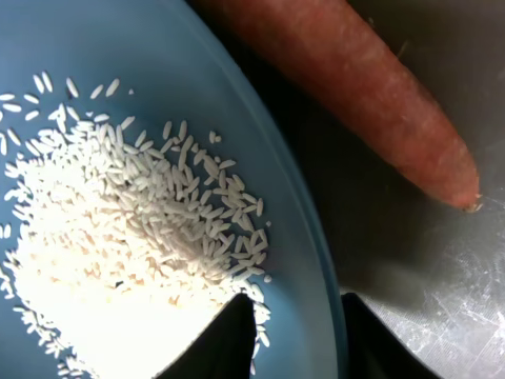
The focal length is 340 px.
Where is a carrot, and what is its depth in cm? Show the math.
Pixel: (308, 35)
Edge pixels: (330, 109), (384, 44)
Span in the image = √((384 - 330)² + (109 - 44)²) = 85 px
Real span ≈ 1.9 cm
Distance from the camera = focal length × real span / span in the image = 340 × 1.9 / 85 = 7.6 cm
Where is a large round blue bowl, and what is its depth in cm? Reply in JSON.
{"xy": [143, 42], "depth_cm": 10.3}
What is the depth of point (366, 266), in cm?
10.8
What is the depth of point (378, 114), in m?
0.080
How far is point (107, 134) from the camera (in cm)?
11.8
